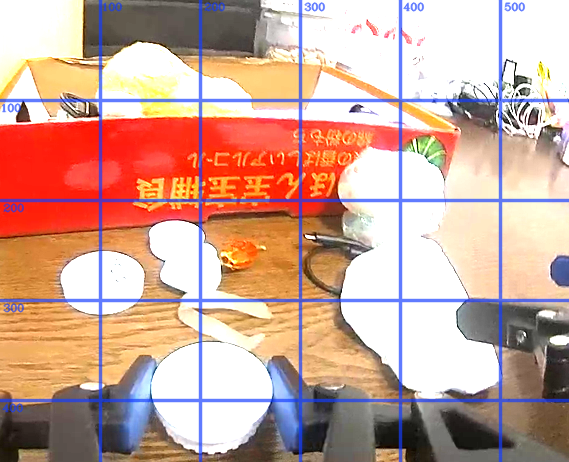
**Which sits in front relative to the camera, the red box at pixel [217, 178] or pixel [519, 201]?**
the red box at pixel [217, 178]

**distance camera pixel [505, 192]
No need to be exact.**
455 millimeters

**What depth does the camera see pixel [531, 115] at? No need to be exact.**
796 millimeters

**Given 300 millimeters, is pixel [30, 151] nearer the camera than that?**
yes

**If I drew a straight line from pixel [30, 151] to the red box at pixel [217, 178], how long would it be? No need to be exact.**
109 millimeters

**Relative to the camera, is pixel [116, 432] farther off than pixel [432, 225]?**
no

